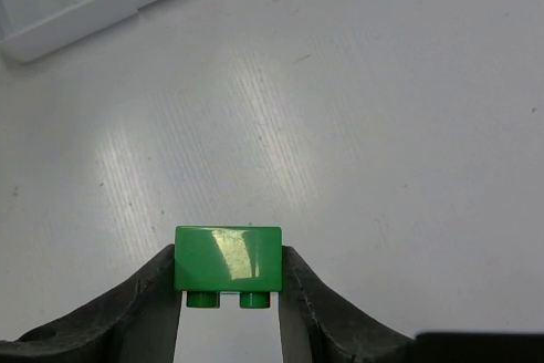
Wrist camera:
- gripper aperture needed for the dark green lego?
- about 0.8 in
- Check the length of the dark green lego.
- about 1.2 in
